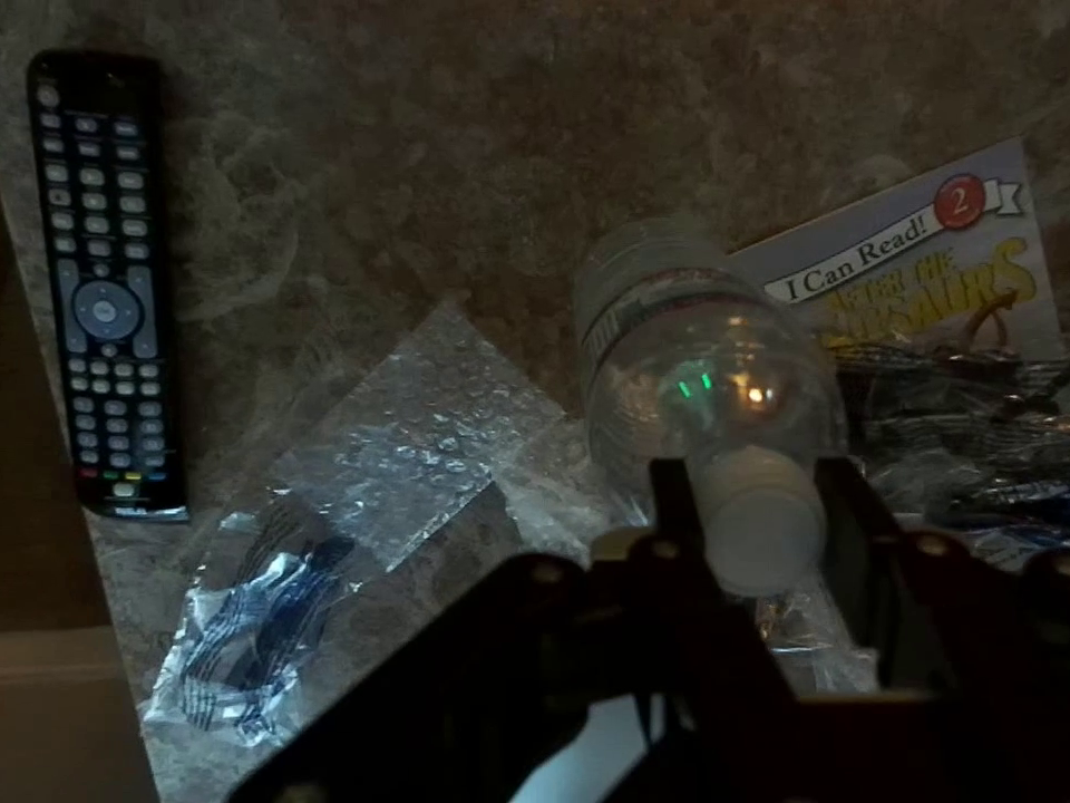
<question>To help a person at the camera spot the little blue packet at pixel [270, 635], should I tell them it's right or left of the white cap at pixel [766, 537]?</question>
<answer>left</answer>
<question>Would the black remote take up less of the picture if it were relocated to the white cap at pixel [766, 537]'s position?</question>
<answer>no</answer>
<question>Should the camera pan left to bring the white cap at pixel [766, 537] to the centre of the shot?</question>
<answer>no</answer>
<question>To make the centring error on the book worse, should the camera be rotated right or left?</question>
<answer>left</answer>
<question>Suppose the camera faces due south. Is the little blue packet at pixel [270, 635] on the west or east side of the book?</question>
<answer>east</answer>
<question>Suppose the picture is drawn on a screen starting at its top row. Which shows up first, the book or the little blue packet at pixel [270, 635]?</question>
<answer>the book</answer>
